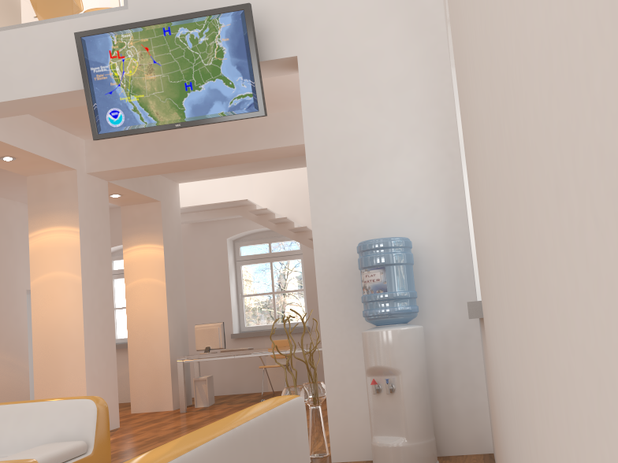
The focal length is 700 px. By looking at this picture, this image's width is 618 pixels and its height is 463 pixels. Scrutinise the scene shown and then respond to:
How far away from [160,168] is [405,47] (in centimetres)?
411

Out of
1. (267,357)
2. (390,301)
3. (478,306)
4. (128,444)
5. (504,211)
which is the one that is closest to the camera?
(504,211)

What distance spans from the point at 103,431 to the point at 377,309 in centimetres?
182

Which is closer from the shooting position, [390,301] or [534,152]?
[534,152]

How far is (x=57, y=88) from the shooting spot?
5723 mm

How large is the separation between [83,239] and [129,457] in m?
2.94

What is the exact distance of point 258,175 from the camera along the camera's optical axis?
12050mm

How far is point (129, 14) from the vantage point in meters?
5.66

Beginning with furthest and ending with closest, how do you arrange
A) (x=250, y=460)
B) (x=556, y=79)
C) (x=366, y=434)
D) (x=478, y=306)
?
(x=366, y=434)
(x=478, y=306)
(x=250, y=460)
(x=556, y=79)

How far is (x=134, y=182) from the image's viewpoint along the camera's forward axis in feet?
31.3

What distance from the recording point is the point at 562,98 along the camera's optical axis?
412 millimetres

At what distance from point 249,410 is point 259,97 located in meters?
3.16

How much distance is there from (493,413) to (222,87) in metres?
3.18

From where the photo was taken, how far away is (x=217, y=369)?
11800 mm

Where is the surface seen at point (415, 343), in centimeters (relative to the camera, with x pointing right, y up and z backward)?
(69, -72, -446)

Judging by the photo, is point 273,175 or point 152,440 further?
point 273,175

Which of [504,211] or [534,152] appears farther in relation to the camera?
[504,211]

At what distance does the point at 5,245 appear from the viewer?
11.0 metres

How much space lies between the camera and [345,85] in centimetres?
519

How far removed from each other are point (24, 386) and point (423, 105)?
861cm

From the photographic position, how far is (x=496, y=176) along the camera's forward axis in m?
1.12

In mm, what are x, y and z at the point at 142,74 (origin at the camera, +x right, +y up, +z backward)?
(-1256, 1188, -5377)

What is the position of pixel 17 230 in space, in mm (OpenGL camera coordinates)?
(-4602, 16, -11328)
